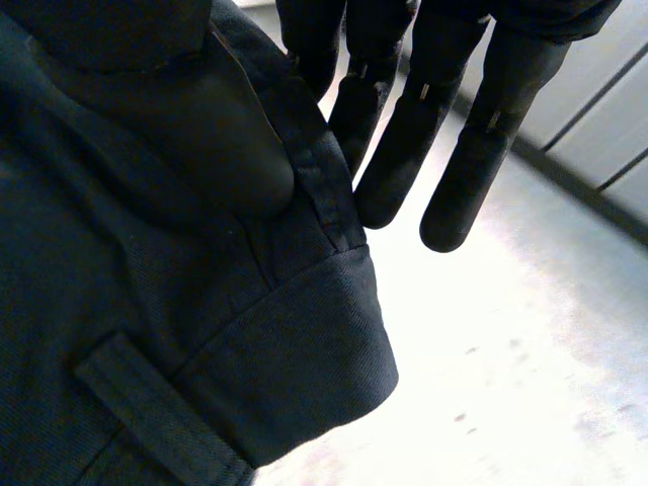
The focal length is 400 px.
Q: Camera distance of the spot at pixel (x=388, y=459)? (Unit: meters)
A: 0.538
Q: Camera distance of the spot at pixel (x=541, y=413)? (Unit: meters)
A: 0.688
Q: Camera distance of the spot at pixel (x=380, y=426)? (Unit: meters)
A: 0.565
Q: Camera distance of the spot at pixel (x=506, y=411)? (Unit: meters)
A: 0.666
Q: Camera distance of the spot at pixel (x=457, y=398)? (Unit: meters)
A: 0.648
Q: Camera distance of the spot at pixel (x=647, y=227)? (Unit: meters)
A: 1.329
